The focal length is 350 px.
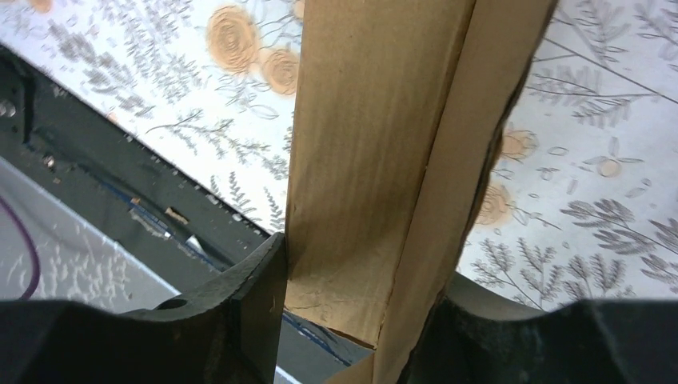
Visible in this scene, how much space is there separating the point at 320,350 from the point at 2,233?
415 millimetres

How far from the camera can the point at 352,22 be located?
0.092m

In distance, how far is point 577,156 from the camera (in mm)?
181

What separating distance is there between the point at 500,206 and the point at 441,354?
0.155 m

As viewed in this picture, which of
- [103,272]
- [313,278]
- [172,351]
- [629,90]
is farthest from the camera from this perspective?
[103,272]

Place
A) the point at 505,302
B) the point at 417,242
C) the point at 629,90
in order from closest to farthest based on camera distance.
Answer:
the point at 505,302 < the point at 417,242 < the point at 629,90

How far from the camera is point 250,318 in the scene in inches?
3.29

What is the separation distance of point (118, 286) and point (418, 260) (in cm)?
38.4

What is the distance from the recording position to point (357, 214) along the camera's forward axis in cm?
11.5

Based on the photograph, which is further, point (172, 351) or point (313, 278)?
point (313, 278)

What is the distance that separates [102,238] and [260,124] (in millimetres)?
233

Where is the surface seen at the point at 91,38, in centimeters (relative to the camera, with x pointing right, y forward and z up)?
(-19.1, 26.0, 12.0)

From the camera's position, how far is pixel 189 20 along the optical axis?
227 mm

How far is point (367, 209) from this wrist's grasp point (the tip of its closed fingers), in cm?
4.0

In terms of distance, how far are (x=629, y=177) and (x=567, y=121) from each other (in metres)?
0.043

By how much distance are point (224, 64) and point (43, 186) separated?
0.262 metres

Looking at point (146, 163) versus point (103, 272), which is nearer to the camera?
point (146, 163)

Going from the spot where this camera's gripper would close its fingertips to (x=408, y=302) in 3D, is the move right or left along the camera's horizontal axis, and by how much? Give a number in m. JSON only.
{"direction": "right", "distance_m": 0.020}

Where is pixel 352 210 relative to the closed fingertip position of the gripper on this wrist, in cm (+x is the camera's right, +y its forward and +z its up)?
(0.4, -3.4, 1.3)

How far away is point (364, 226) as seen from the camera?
0.382ft

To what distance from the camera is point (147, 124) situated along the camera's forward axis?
0.894 feet

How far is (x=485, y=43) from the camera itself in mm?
73

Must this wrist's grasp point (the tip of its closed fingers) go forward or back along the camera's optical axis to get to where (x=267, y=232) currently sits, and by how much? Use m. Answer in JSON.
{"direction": "forward", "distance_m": 0.122}

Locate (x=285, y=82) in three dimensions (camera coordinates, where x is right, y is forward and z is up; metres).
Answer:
(-0.037, 0.221, 0.072)

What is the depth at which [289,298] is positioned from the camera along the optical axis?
0.461ft

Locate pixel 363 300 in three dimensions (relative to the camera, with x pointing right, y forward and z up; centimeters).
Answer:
(0.8, 13.1, -3.9)

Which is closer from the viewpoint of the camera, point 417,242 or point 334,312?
point 417,242
